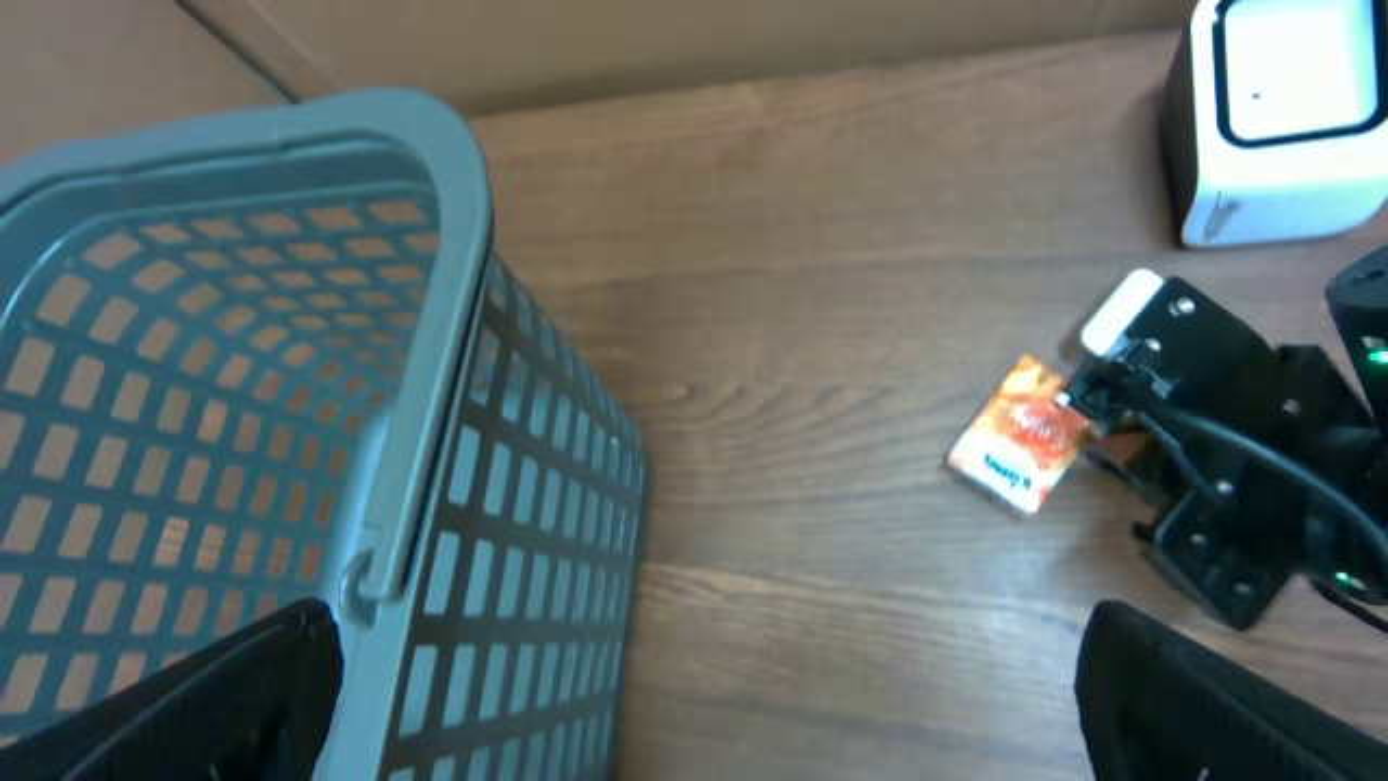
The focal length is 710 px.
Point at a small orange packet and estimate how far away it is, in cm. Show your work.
Position in the image: (1013, 452)
Edge pixels: (987, 489), (1064, 382)
Span in pixels = √((1064 - 987)² + (489 - 382)²) = 132 px
Actual span ≈ 7.5 cm
Depth = focal length · actual span / span in pixels = 710 · 7.5 / 132 = 40.3 cm
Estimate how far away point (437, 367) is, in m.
0.203
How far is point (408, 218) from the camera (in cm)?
29.6
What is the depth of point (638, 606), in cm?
45.0
